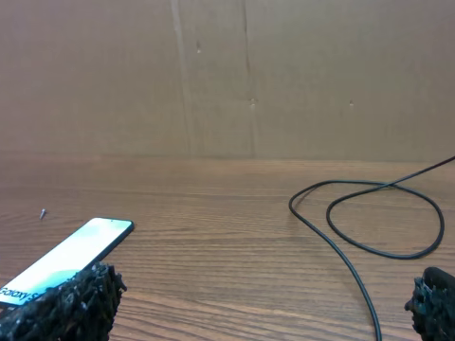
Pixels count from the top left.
* **distance camera to the phone at (96, 238) (cm):** 42
* **the phone at (96, 238) lateral side:** left
